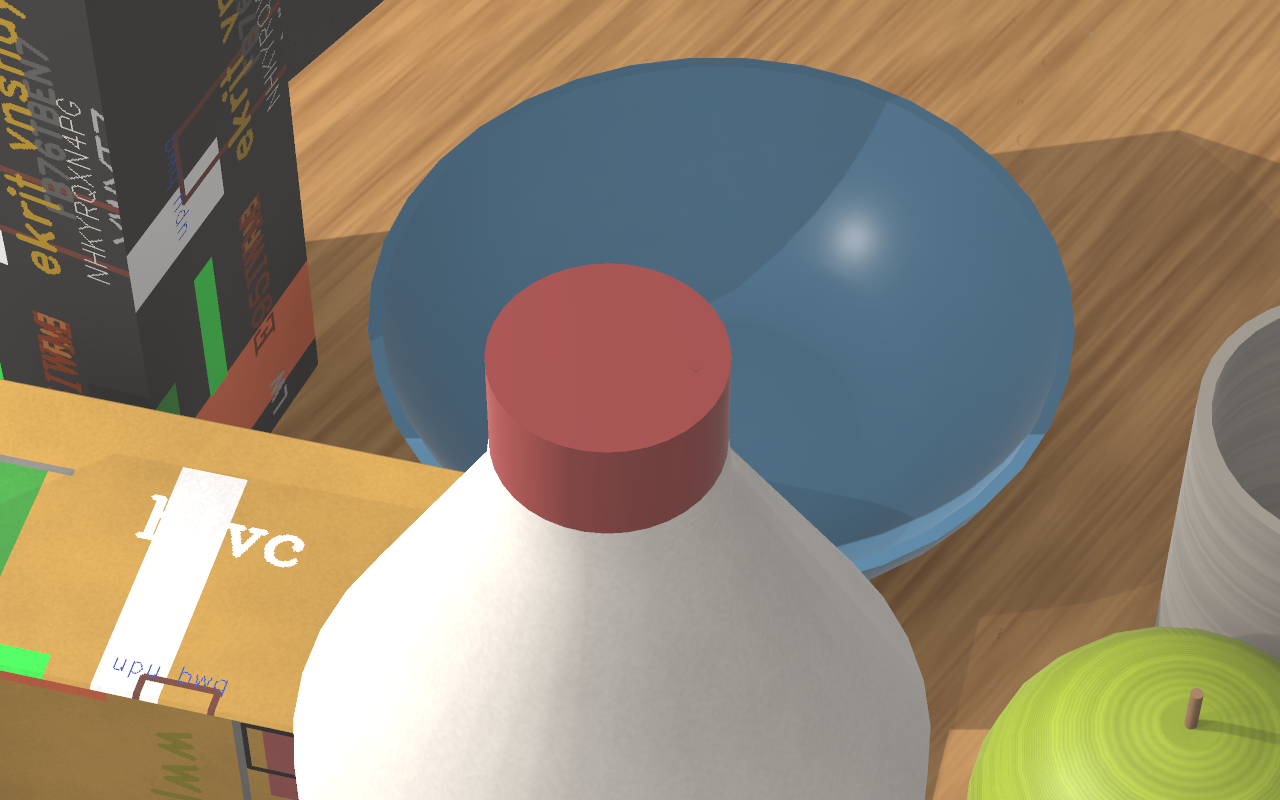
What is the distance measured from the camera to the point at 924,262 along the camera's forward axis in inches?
32.93

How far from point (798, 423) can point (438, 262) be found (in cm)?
9.0

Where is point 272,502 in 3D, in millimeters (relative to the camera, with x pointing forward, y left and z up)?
(725, 74, -21)

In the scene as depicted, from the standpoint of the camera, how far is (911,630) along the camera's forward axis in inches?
31.34

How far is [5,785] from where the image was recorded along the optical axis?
73.3 cm

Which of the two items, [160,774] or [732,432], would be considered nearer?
[160,774]

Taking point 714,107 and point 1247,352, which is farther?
point 714,107

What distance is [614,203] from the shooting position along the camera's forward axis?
0.849 meters

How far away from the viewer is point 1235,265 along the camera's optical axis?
2.835 feet

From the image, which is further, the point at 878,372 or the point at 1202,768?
the point at 878,372

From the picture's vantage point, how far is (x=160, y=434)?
736mm

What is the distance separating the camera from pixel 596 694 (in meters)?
0.455

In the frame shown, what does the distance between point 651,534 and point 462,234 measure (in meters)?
0.389

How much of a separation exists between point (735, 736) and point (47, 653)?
27.1 cm

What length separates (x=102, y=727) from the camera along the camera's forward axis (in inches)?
27.82

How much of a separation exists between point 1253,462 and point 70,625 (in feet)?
0.850

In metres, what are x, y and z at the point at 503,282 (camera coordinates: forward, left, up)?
(0.835, 0.031, 0.027)
